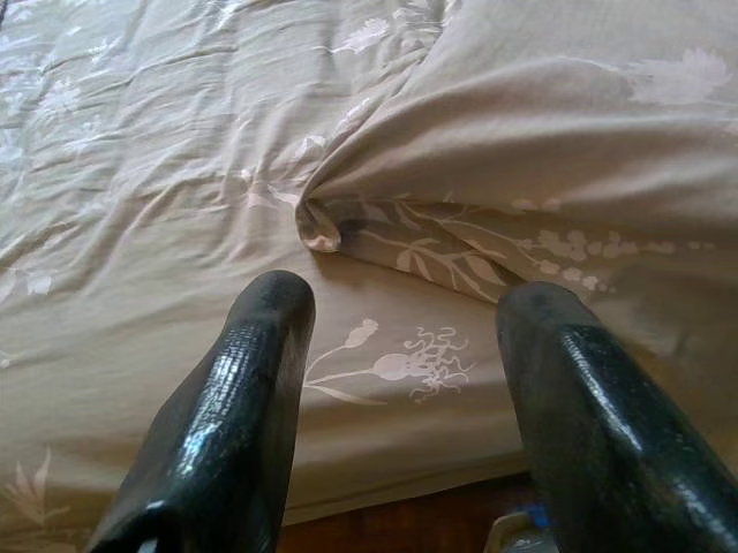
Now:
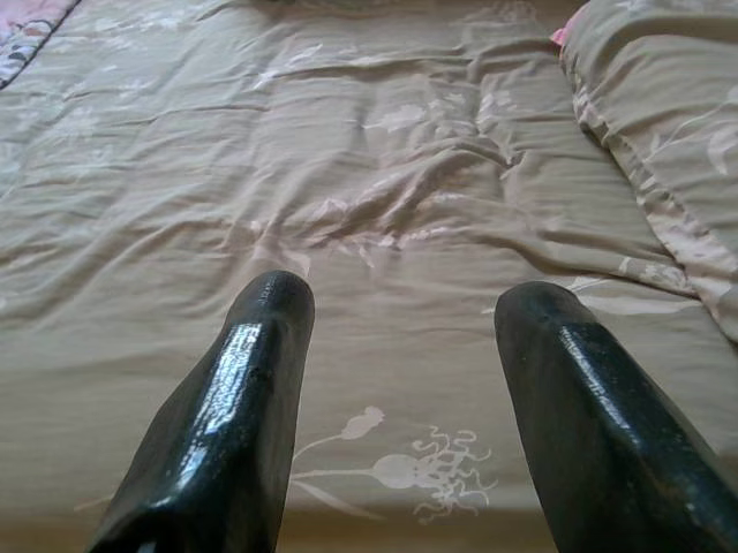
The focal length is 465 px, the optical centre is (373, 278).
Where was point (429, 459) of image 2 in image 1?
[418, 354]
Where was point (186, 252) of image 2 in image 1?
[189, 210]
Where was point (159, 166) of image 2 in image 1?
[147, 129]
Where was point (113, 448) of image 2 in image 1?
[168, 382]
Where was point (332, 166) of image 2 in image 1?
[306, 101]
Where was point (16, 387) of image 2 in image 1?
[81, 347]
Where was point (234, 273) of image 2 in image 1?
[235, 222]
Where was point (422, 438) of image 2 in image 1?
[411, 338]
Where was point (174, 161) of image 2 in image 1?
[160, 122]
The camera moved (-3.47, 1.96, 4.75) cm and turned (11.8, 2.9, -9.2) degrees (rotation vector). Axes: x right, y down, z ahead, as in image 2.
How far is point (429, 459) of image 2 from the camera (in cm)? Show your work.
Match in image 1: (418, 354)
Lens distortion: small
Corrected for the turn = (418, 354) rotated by (-11.8, -2.9, 9.2) degrees = (375, 461)
Disparity in x = 375 - 429 = -54 px
Pixels from centre = 375 - 373 = 2 px
Depth = (focal length * move right - pixels from centre * move ahead) / disparity = (465 * (-3.47) - 2 * 4.75) / (-54) = (-1613.55 - 9.5) / (-54) = -1623.05 / (-54) = 30.1 cm
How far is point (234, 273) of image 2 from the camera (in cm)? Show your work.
Match in image 1: (235, 222)
Lens distortion: small
Corrected for the turn = (235, 222) rotated by (-11.8, -2.9, 9.2) degrees = (213, 294)
Disparity in x = 213 - 234 = -21 px
Pixels from centre = 213 - 373 = -160 px
Depth = (focal length * move right - pixels from centre * move ahead) / disparity = (465 * (-3.47) - (-160) * 4.75) / (-21) = (-1613.55 - (-760)) / (-21) = -853.55 / (-21) = 40.6 cm
